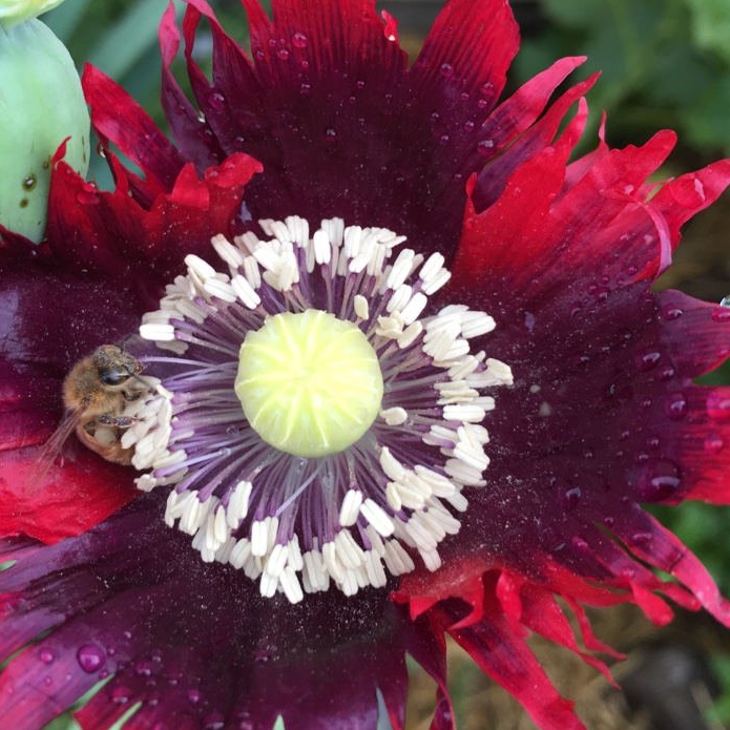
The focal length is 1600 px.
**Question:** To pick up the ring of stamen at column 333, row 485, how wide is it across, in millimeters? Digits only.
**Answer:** 36

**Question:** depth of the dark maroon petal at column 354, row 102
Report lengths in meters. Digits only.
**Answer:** 0.156

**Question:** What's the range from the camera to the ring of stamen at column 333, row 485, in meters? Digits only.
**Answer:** 0.161

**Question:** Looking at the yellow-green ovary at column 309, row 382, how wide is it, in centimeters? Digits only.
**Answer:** 1.4

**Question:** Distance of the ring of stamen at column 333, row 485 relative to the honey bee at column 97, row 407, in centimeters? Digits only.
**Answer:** 2.7

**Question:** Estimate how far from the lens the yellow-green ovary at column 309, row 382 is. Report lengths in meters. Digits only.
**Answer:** 0.152

